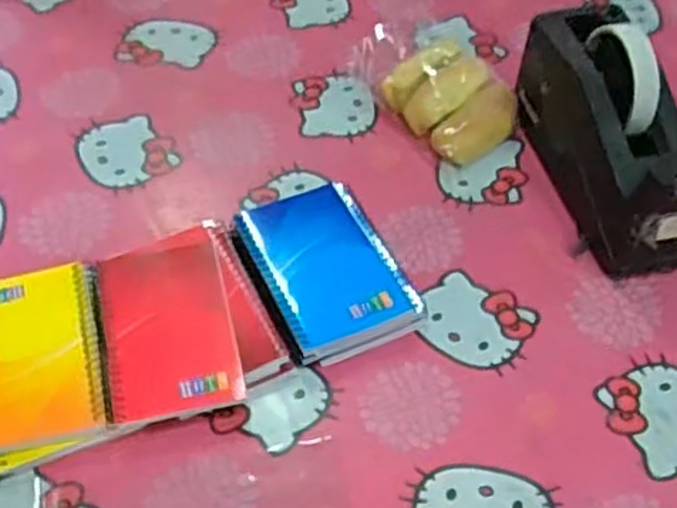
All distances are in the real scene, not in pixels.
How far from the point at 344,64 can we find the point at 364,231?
0.221 metres

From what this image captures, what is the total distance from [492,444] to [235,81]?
0.397 meters

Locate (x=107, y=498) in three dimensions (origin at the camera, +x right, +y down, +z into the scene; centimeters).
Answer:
(-13.8, 14.6, 49.2)

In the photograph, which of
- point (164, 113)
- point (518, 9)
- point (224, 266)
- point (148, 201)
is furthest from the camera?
point (518, 9)

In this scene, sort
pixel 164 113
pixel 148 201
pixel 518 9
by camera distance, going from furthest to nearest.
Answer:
1. pixel 518 9
2. pixel 164 113
3. pixel 148 201

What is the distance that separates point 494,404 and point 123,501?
241 millimetres

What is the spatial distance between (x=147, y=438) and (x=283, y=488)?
0.299ft

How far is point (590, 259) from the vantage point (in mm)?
622

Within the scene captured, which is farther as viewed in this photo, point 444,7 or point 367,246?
point 444,7

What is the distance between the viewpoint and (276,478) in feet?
1.655

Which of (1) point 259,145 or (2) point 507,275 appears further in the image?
(1) point 259,145

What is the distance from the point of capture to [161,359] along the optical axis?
21.10 inches

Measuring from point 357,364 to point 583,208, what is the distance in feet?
0.708

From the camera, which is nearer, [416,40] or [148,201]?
[148,201]

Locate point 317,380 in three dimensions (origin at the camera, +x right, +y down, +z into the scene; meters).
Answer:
(-0.014, 0.084, 0.548)

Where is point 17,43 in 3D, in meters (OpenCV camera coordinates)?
(-0.288, -0.188, 0.773)

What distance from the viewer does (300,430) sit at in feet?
1.729

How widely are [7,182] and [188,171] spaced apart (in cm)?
13.9

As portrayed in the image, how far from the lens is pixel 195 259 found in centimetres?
59.0

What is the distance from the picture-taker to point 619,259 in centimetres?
59.9

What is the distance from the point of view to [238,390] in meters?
0.530

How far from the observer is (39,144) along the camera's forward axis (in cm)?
69.3

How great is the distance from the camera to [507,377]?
0.557m
